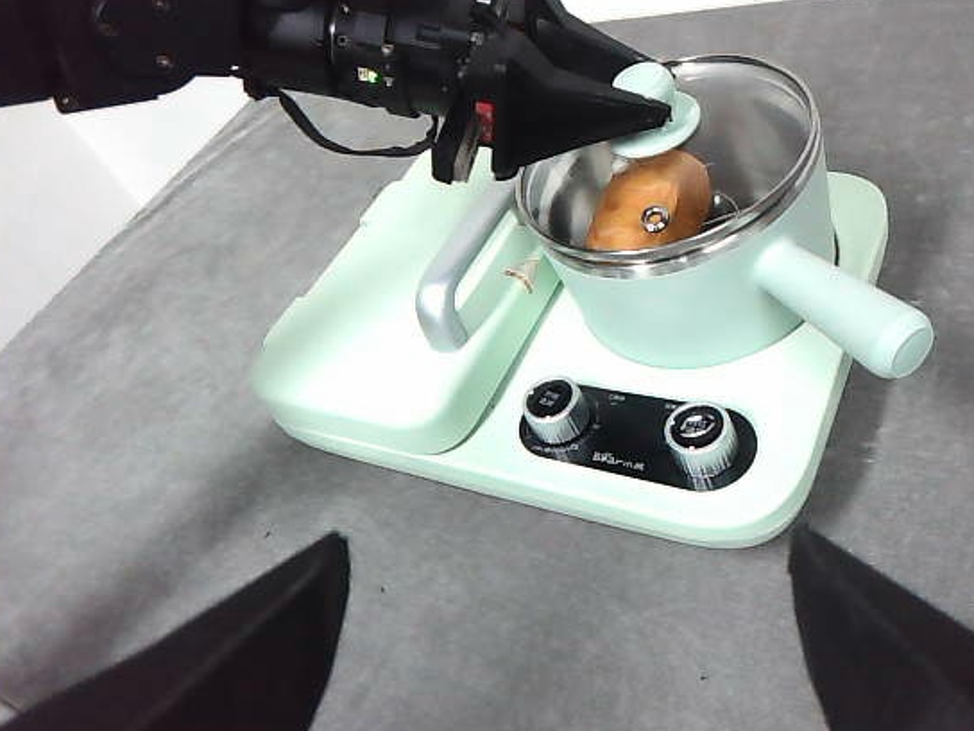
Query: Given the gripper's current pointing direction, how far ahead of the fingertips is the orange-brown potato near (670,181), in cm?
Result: 31.0 cm
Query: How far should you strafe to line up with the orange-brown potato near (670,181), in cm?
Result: right 5.2 cm
